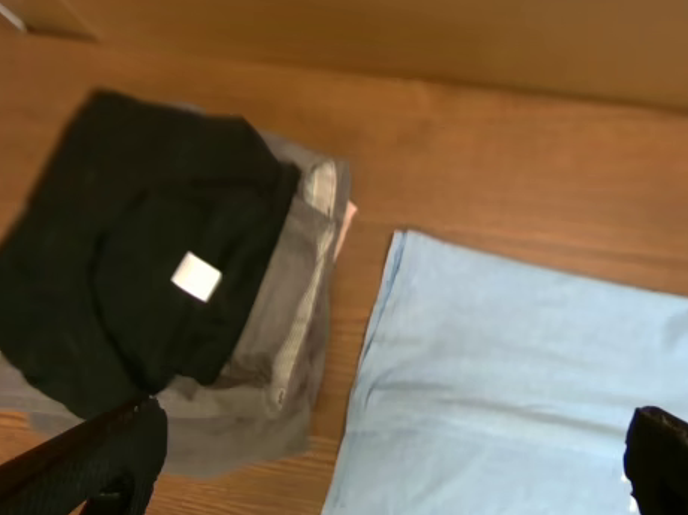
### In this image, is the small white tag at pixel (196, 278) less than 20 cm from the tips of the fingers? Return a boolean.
false

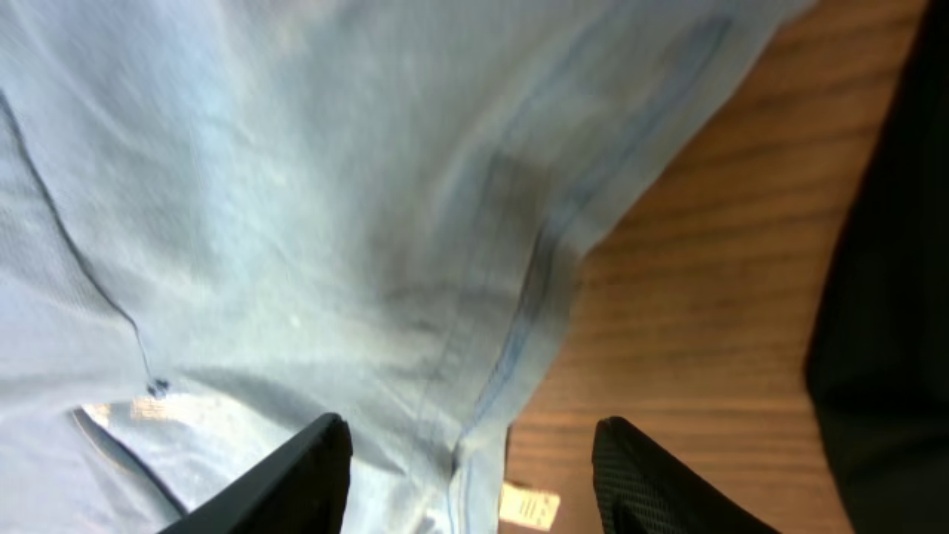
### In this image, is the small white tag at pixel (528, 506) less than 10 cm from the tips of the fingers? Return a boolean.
false

